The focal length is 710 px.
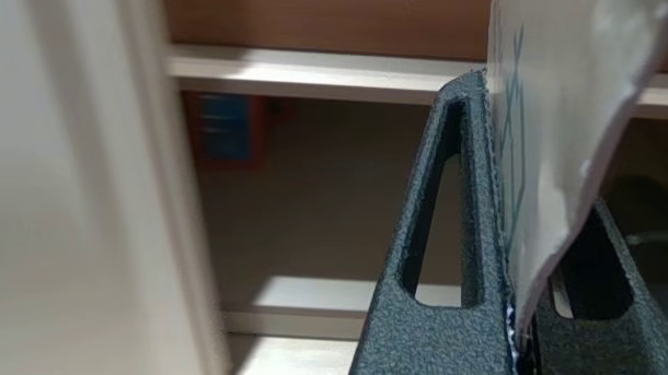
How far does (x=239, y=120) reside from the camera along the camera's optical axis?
1.068 m

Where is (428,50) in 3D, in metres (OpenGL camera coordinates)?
(0.100, 0.143, -0.723)

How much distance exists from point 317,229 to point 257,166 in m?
0.158

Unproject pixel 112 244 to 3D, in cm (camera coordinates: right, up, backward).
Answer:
(-21.8, -5.5, -74.4)

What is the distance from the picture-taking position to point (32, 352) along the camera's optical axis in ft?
2.875

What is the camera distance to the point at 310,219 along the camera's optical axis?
1064 millimetres

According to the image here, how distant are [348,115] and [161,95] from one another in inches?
23.70

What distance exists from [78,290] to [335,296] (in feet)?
1.059

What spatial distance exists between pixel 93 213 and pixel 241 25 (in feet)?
0.770

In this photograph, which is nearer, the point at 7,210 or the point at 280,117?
the point at 7,210

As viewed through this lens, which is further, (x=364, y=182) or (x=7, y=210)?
(x=364, y=182)

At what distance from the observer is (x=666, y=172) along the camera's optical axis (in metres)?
1.061

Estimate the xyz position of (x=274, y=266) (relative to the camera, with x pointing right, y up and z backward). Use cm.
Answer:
(-7.9, -10.7, -100.7)

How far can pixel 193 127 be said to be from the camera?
108.5cm

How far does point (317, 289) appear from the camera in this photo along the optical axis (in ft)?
3.205

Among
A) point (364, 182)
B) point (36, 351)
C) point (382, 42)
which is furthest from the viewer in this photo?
point (364, 182)

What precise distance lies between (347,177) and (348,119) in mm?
134

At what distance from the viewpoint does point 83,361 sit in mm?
883

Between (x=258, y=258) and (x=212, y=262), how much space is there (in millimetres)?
62

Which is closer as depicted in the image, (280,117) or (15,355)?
(15,355)

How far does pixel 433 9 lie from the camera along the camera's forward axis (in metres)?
0.693

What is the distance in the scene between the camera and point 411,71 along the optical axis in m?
0.716

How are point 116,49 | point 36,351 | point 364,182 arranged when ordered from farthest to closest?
point 364,182 > point 36,351 > point 116,49
